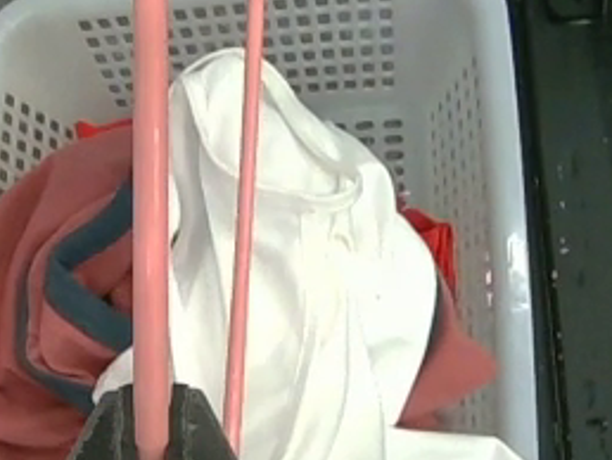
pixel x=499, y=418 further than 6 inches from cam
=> yep
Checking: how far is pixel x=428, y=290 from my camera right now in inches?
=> 14.7 inches
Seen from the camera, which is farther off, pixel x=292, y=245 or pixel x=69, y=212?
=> pixel x=69, y=212
